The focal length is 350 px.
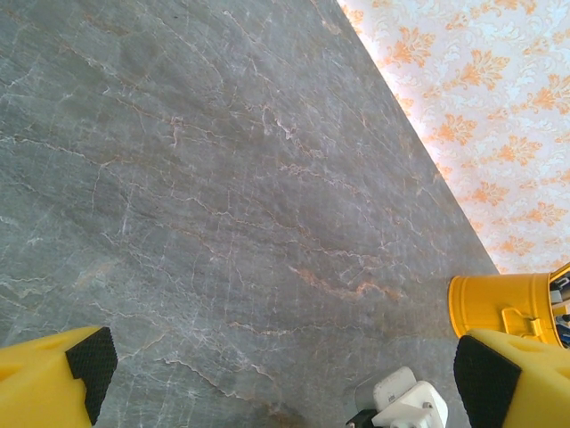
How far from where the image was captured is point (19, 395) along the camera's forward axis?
61mm

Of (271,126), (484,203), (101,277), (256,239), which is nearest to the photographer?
(101,277)

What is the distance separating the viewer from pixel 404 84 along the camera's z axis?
499 mm

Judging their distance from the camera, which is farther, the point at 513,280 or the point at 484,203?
the point at 484,203

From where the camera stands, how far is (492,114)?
0.486 m

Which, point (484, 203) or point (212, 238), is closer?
point (212, 238)

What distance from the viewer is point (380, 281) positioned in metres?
0.372

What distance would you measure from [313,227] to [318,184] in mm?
44

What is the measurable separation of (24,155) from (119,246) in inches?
2.51

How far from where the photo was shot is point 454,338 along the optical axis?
0.474 m

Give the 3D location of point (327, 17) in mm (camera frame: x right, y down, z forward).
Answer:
(53, -223, 393)

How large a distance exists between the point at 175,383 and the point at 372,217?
26.0cm

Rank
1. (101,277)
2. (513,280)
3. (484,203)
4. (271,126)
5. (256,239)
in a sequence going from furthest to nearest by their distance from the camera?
1. (484,203)
2. (513,280)
3. (271,126)
4. (256,239)
5. (101,277)

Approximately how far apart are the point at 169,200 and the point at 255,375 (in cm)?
13.3

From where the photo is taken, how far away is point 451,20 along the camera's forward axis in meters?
0.421

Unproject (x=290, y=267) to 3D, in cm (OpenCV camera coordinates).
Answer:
(0.8, 4.2, 28.3)

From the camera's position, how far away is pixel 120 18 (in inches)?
8.59

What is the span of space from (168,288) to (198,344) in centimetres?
4.0

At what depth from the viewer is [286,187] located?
0.970 ft

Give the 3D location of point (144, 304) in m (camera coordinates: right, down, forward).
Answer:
(-0.077, 0.051, 0.198)

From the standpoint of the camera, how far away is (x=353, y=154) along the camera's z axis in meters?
0.377

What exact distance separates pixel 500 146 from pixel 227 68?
441 millimetres

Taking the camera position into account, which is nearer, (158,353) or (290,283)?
(158,353)
